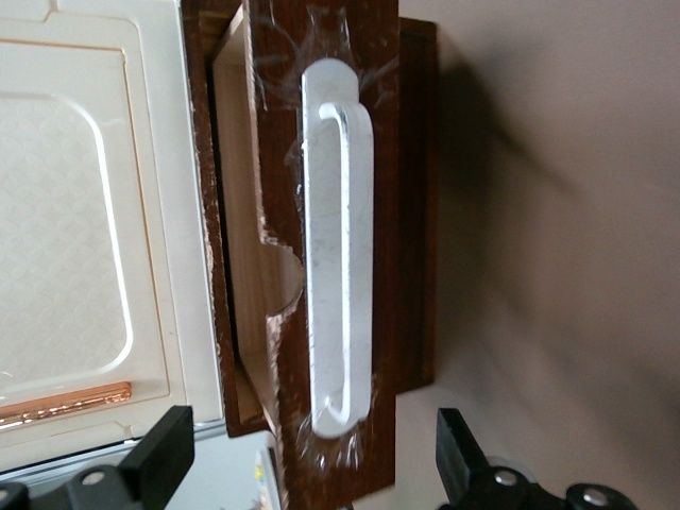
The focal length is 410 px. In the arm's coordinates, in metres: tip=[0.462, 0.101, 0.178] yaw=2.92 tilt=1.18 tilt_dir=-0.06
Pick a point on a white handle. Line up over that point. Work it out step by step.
White handle: pixel (338, 146)
Spot straight below the gripper: (620, 311)
Offset right in the image ~ -0.058 m
Offset up in the image ~ 0.092 m
Image right, in the arm's axes = (cos(yaw), sin(yaw)) = (cos(2.92), sin(2.92)) = (-0.976, 0.220)
Image up, in the arm's axes = (-sin(yaw), cos(yaw)) = (-0.220, -0.976)
Move = offset right * image right + offset up * image up = -0.058 * (-0.976, 0.220) + 0.092 * (-0.220, -0.976) = (0.036, -0.103) m
New position = tip + move = (0.462, 0.101) + (0.036, -0.103) = (0.498, -0.002) m
Length of the move = sqrt(0.036**2 + (-0.103)**2) = 0.109 m
Lined up before moving (within 0.02 m)? 0.109 >= 0.02, so no
